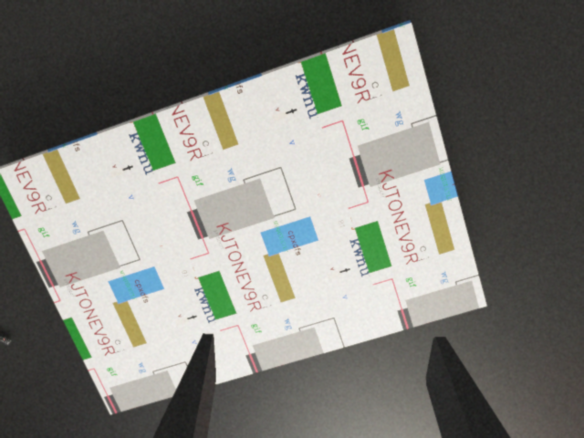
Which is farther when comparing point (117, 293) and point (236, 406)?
point (236, 406)

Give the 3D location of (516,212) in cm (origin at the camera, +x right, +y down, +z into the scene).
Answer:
(10.5, -0.3, 25.0)

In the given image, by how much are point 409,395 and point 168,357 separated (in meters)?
0.125

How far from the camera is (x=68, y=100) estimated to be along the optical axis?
0.794 ft

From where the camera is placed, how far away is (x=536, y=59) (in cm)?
23.1

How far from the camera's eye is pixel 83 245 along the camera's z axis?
240mm

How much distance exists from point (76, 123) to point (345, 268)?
13.9cm

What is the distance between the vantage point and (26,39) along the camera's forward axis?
23.5cm

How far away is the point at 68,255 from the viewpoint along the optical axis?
24.1 centimetres

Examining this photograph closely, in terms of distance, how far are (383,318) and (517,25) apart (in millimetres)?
140

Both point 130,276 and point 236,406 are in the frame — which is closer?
point 130,276

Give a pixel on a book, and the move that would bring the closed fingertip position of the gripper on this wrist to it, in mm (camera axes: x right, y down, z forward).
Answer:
(252, 222), offset (-25, -32, 104)

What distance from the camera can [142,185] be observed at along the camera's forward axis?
0.231m

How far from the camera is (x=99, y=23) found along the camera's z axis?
0.232 m

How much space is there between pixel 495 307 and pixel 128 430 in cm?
20.4

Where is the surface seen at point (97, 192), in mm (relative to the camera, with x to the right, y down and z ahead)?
(-85, -11, 233)

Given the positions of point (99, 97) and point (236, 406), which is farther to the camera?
point (236, 406)

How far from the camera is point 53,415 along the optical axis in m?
0.289
